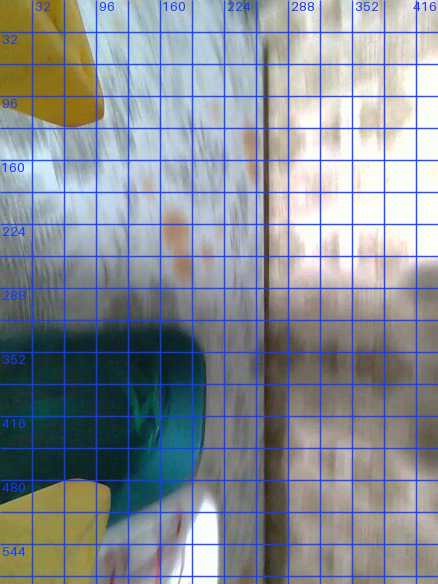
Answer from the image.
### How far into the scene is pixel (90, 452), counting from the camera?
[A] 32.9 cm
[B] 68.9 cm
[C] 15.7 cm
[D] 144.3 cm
A

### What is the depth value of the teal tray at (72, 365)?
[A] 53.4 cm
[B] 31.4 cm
B

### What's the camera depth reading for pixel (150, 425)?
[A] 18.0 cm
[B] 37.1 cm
B

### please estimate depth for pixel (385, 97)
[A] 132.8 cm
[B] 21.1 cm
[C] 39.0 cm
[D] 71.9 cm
C

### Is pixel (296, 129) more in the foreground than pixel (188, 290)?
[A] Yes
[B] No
B

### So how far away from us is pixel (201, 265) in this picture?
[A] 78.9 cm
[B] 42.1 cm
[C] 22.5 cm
B

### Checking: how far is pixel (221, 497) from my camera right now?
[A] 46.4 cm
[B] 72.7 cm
A

